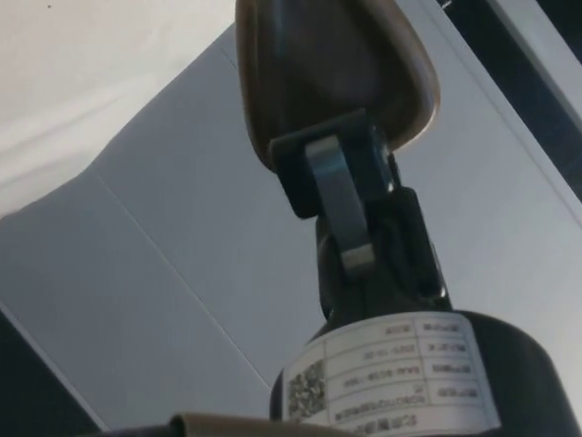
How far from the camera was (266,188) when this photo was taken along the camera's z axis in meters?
1.242

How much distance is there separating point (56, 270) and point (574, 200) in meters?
1.080

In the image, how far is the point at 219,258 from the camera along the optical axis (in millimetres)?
1280

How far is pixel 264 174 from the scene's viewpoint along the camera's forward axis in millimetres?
1235

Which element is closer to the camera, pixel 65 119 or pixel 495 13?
pixel 65 119

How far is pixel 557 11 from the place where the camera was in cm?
165.1

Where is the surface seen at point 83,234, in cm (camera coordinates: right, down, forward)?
(-43.5, 3.4, 125.5)

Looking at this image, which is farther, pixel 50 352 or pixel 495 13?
pixel 495 13

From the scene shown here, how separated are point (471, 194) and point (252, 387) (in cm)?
63.2

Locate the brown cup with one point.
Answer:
(330, 56)

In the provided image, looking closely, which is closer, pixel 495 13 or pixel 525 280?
pixel 525 280

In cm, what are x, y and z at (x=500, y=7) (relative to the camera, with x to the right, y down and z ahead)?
(54.6, -54.9, 158.6)

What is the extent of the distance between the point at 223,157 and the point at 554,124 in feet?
3.176

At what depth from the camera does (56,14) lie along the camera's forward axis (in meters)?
0.383

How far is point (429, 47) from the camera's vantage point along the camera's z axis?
1176 millimetres

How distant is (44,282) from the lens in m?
1.263

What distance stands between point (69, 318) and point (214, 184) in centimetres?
42.5

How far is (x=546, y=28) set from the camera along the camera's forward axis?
5.248 feet
